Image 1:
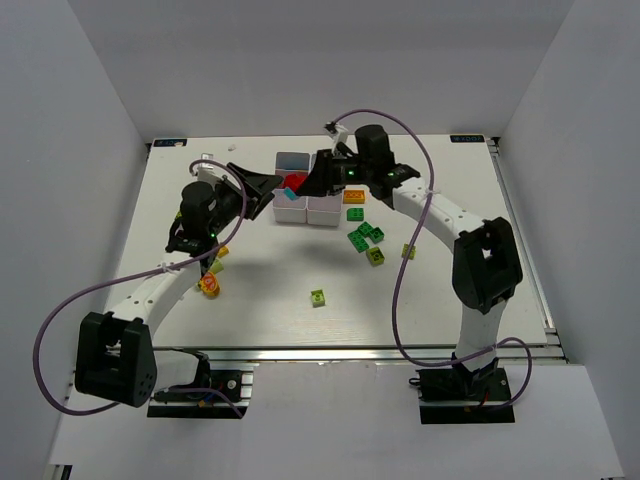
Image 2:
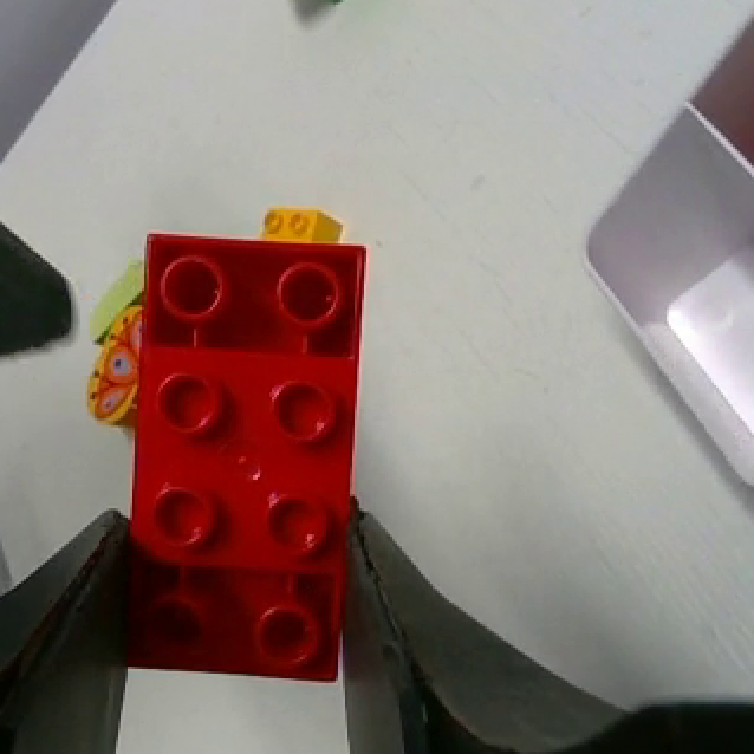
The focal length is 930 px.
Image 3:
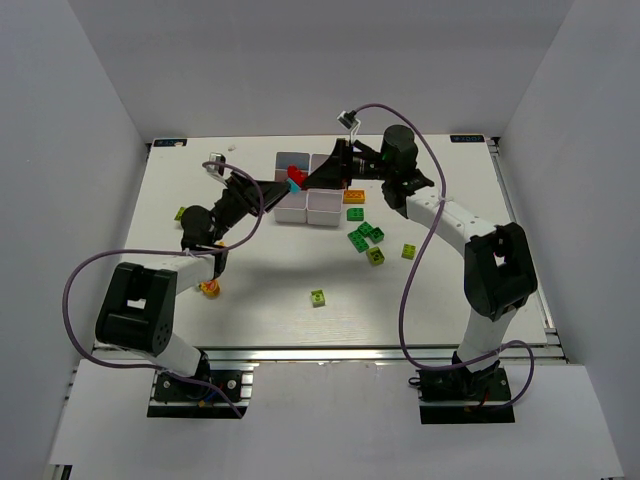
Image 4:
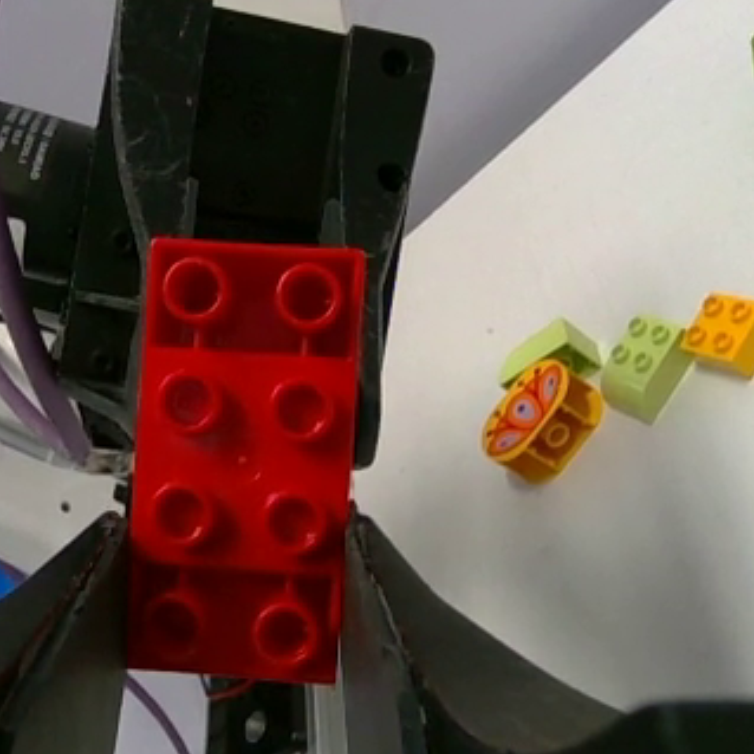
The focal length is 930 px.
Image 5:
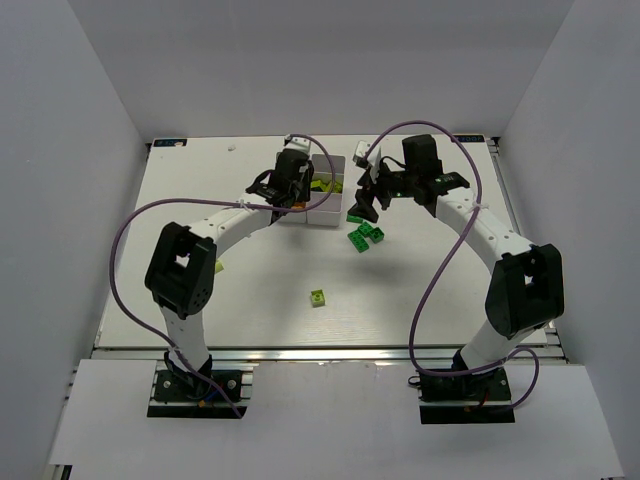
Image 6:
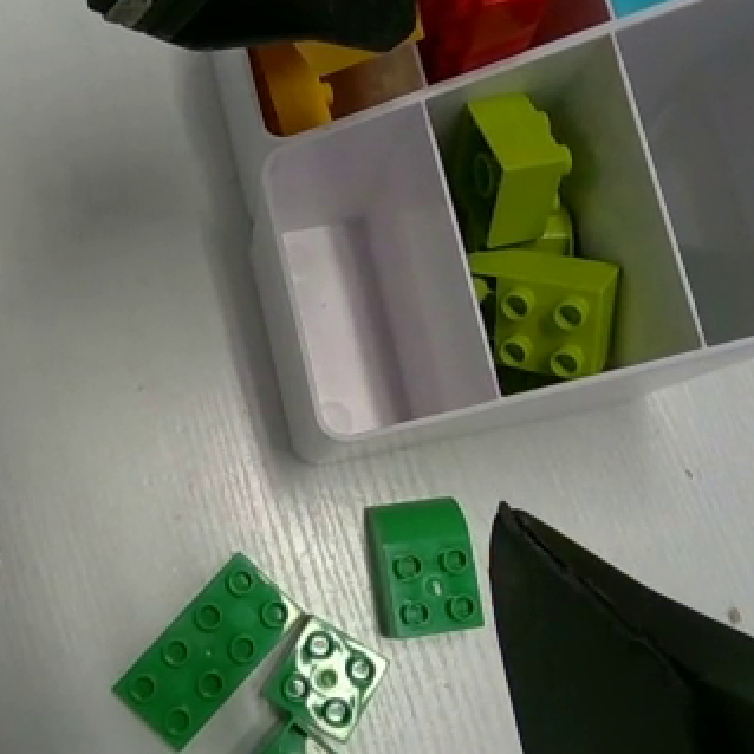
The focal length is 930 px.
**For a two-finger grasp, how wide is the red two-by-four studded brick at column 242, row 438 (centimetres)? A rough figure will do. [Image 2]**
Approx. 3cm

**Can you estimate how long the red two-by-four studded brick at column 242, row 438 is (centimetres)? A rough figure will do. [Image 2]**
Approx. 6cm

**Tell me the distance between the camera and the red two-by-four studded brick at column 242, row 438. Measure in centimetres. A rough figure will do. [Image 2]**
Approx. 13cm

